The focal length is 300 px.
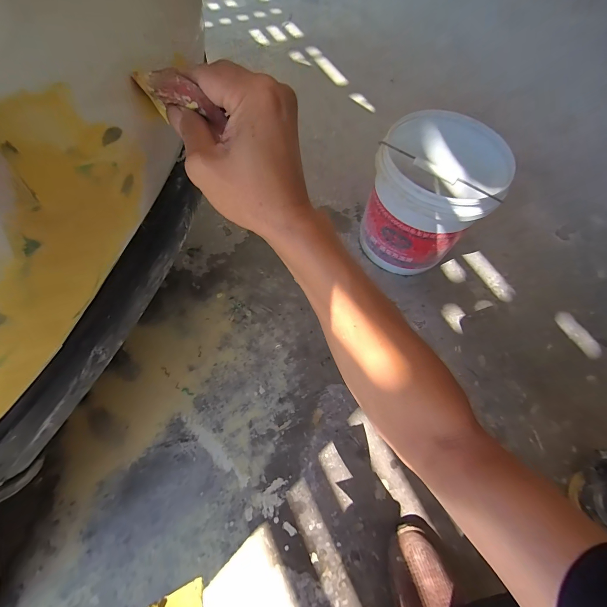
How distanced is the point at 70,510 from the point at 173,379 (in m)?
0.247

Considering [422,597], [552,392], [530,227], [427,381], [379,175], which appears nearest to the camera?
[427,381]

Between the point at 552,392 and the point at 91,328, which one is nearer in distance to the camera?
the point at 91,328

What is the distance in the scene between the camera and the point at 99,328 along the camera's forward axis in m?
0.270

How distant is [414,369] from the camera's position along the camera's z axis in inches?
9.84

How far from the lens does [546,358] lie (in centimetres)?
68.5

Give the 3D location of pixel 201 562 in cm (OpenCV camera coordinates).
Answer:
(-16.2, 40.9, 47.3)

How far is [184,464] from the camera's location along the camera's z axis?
0.533 metres

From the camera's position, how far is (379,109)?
1.051m

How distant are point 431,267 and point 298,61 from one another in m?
0.987

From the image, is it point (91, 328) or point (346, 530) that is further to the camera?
point (346, 530)

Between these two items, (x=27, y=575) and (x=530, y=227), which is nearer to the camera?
(x=27, y=575)

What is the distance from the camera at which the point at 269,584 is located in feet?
1.547

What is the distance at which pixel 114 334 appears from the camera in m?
0.297

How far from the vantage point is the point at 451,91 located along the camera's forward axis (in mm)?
1052

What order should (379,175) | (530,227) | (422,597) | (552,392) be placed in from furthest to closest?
(530,227)
(552,392)
(379,175)
(422,597)

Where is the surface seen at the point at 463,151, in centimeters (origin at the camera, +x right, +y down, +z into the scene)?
(35.3, -33.4, 66.0)

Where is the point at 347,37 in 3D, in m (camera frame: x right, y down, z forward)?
(0.181, -1.101, 1.240)

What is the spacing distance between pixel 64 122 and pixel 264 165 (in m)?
0.119

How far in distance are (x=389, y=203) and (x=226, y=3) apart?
145.2cm

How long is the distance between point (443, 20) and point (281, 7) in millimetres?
750

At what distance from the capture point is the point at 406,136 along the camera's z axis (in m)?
0.629

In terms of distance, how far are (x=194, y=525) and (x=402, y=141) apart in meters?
0.805
